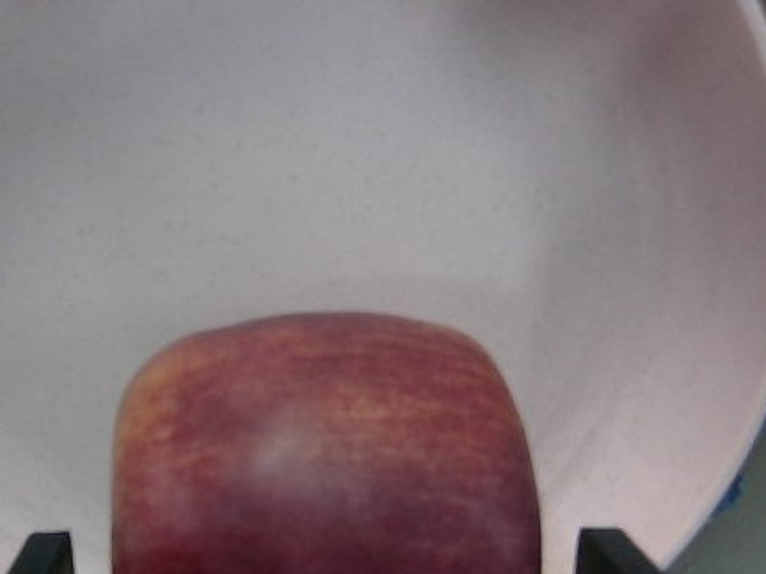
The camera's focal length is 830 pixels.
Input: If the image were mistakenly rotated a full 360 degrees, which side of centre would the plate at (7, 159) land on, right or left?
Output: left
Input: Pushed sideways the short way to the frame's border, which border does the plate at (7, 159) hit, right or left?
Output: left
